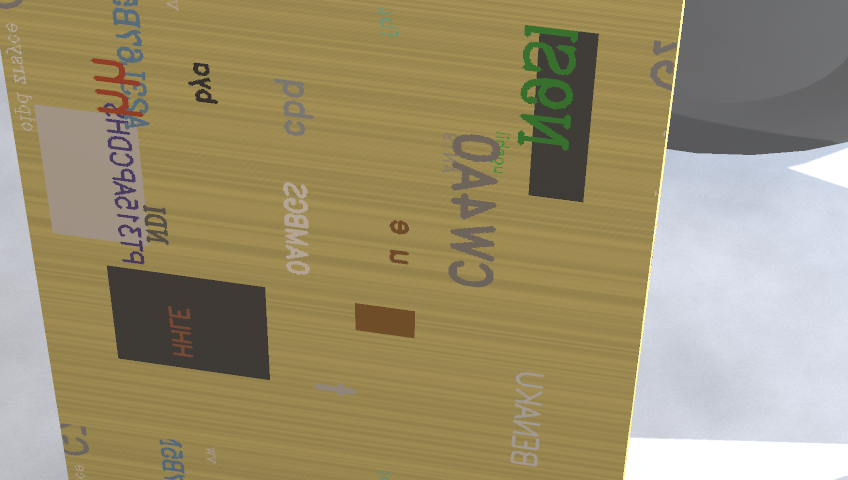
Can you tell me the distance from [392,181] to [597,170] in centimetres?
5.8

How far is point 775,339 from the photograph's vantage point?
0.77m

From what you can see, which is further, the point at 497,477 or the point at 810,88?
the point at 810,88

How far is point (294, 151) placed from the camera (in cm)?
55.6

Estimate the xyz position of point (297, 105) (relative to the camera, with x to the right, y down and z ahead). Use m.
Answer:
(-0.035, -0.037, 0.545)

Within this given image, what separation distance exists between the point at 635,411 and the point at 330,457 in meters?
0.15

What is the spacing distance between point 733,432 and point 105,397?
0.24 metres

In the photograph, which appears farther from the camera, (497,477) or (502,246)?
(497,477)

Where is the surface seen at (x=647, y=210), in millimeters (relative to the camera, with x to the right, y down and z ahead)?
(62, -8, 548)

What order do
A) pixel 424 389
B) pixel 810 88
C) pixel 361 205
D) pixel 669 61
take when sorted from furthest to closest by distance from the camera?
pixel 810 88, pixel 424 389, pixel 361 205, pixel 669 61

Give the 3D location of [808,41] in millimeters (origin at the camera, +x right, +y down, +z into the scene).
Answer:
(175, -90, 906)

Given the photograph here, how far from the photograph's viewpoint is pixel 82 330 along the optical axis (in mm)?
622

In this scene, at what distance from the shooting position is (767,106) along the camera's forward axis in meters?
0.87

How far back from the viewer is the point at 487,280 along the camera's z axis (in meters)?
0.58

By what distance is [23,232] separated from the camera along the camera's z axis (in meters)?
0.81

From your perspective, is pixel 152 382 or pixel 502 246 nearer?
pixel 502 246

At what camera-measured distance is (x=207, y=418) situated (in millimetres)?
639

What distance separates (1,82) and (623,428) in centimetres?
39.1

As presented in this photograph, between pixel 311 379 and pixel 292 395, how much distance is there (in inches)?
0.42

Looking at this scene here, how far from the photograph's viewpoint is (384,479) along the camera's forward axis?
2.111ft

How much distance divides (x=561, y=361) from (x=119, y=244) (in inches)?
5.37

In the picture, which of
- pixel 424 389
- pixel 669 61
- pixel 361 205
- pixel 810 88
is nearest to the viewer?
pixel 669 61

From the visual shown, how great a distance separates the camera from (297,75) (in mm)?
538
